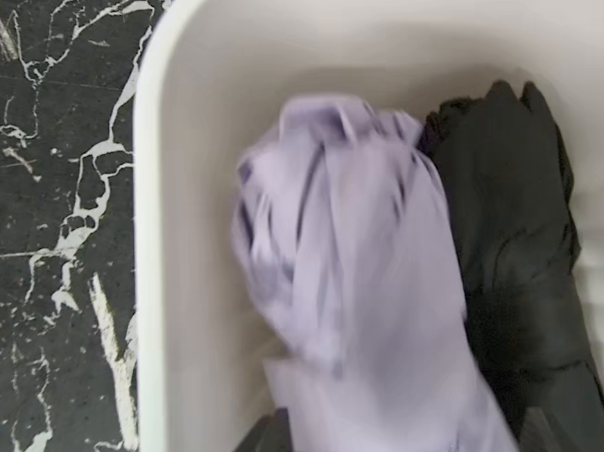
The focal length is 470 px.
**Question:** i need the depth for the point at x=510, y=66
**Answer:** The depth is 17.3 cm.

**Question:** In terms of distance from the camera, does the point at x=79, y=18 exceed the point at x=186, y=300? Yes or no?
**Answer:** yes

**Question:** What distance separates the point at x=138, y=140 from the camera?
**Answer:** The point at x=138, y=140 sits about 12.4 cm away.

**Question:** From the camera, how far is the point at x=89, y=220?
**Answer:** I'd say 26.9 cm.

**Question:** Give me the depth of the point at x=75, y=322.
**Answer:** It's 26.7 cm away.

